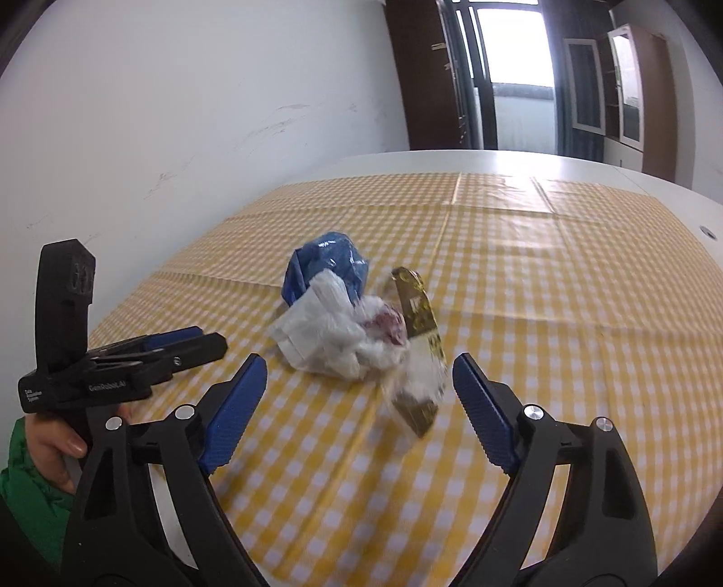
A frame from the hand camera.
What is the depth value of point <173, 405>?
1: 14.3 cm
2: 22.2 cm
2: 22.2 cm
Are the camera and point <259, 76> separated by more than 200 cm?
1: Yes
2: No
2: No
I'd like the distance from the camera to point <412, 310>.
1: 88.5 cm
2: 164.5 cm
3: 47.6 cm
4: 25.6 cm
4: 25.6 cm
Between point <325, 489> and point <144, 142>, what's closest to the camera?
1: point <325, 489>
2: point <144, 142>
1: point <325, 489>
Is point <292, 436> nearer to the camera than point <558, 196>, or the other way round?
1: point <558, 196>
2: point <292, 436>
2: point <292, 436>
